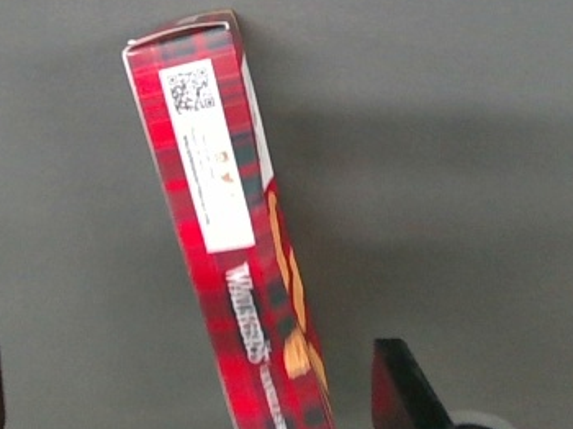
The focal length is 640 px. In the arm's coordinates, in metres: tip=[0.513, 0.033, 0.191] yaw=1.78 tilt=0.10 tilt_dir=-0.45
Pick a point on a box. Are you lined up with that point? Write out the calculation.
Box: pixel (233, 233)
Spot straight below the gripper: (207, 232)
Gap right in the image ≈ 0.010 m
Gap up in the image ≈ 0.000 m
Image right, in the arm's axes = (cos(yaw), sin(yaw)) = (cos(1.78), sin(1.78)) = (-0.208, 0.978)
Image up, in the arm's axes = (-sin(yaw), cos(yaw)) = (-0.978, -0.208)
Move = gap right · image right + gap up · image up = 0.010 · (-0.208, 0.978) + 0.000 · (-0.978, -0.208) = (-0.002, 0.010) m
New position = tip + move = (0.513, 0.033) + (-0.002, 0.010) = (0.511, 0.043) m
Distance to move = √((-0.002)² + 0.010²) = 0.010 m
Lined up (within 0.02 m)? 0.010 < 0.02, so yes
